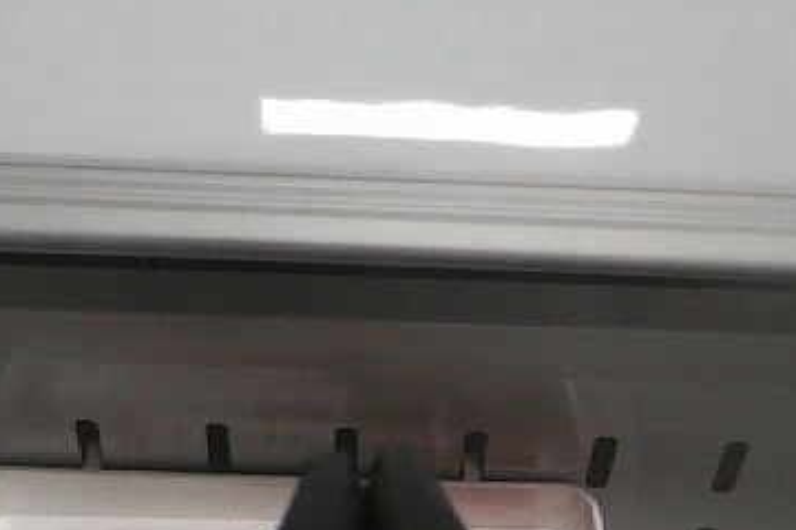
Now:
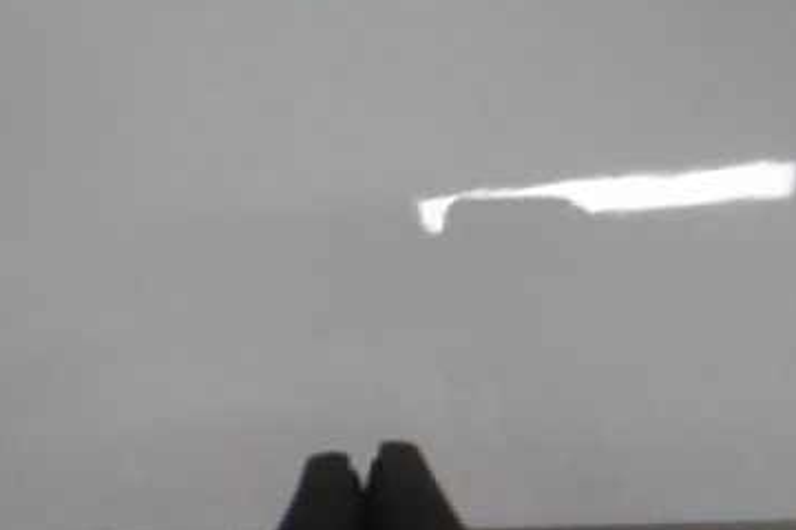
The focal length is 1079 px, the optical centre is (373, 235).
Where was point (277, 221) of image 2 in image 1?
out of view
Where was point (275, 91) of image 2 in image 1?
out of view
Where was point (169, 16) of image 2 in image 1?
out of view
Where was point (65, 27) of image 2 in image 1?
out of view
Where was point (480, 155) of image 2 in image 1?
out of view
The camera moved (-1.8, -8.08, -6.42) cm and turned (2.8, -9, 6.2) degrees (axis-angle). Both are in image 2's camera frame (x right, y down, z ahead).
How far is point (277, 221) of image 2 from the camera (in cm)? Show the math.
Match in image 1: out of view, so can't triangulate
Depth by eye ≈ 30.5 cm
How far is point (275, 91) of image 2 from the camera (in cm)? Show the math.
Match in image 1: out of view, so can't triangulate
Depth by eye ≈ 30.3 cm
